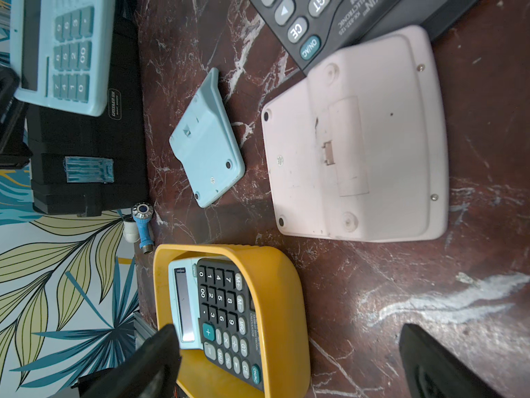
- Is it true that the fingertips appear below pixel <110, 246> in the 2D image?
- Yes.
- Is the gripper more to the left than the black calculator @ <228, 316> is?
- no
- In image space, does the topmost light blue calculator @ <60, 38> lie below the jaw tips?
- No.
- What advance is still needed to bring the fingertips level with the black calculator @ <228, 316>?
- The approach depth from the fingertips to the black calculator @ <228, 316> is about 11.5 cm.
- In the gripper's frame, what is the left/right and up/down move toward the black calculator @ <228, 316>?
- The alignment correction needed for the black calculator @ <228, 316> in the gripper's frame is 6.8 cm to the left and 13.2 cm down.
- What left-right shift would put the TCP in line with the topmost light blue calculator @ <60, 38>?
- I need to move sideways to line up with the topmost light blue calculator @ <60, 38>, and the move is 18.9 cm to the left.
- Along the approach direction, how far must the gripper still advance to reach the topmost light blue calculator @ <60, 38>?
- Moving straight along its axis, the tool tip reaches the level of the topmost light blue calculator @ <60, 38> after 16.3 cm.
